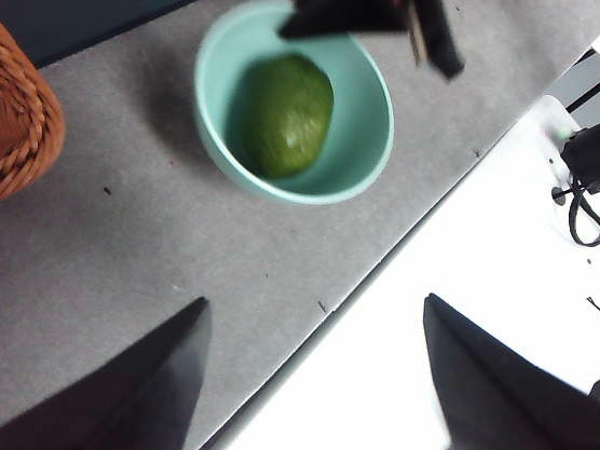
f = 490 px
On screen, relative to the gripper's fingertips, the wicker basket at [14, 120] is higher.
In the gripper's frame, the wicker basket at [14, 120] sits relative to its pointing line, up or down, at 1.9 centimeters up.
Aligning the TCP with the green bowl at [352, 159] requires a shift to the right.
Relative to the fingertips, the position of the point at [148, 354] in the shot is lower.
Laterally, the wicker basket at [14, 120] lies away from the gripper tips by 15.0 centimeters left.
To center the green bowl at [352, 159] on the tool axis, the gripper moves 2.2 centimeters right and 2.6 centimeters down.
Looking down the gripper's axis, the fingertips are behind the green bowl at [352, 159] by 21.8 centimeters.
